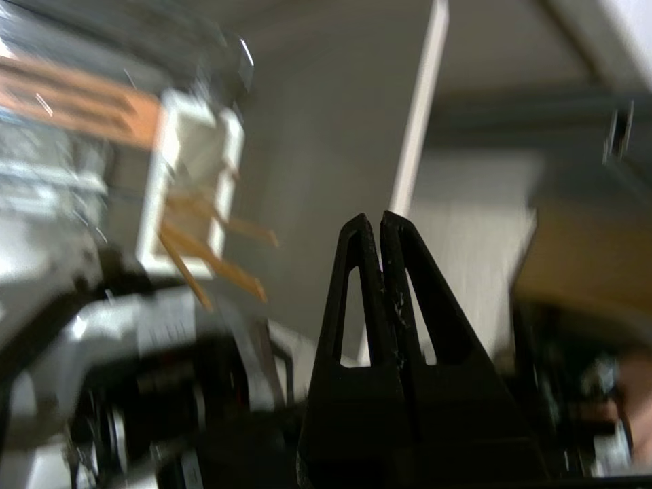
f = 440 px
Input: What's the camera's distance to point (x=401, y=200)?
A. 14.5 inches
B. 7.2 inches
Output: A.
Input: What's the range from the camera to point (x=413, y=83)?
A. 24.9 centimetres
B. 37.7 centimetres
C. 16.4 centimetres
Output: B.
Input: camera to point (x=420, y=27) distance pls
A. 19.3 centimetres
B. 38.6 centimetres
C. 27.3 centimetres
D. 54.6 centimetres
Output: B.
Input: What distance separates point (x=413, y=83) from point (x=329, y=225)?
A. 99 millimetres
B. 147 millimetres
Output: B.
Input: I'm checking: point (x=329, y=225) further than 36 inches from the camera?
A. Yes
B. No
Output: B.
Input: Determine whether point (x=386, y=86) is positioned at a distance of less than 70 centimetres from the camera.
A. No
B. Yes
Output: B.
